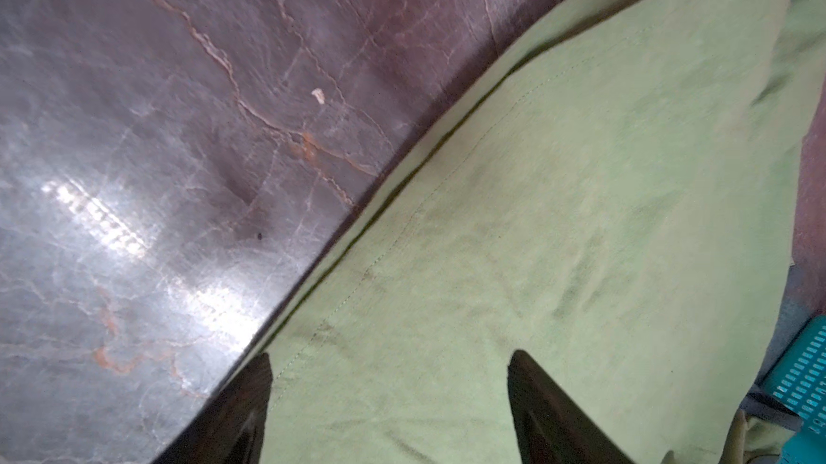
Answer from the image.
Is the gripper to the left of the green cloth @ [577, 227] in the image?
A) No
B) Yes
Answer:
B)
What is the forward (approach-axis) distance from the jaw tips to the green cloth @ [577, 227]?
A) 79.5 centimeters
B) 10.5 centimeters
C) 20.6 centimeters
D) 40.4 centimeters
Answer:
B)
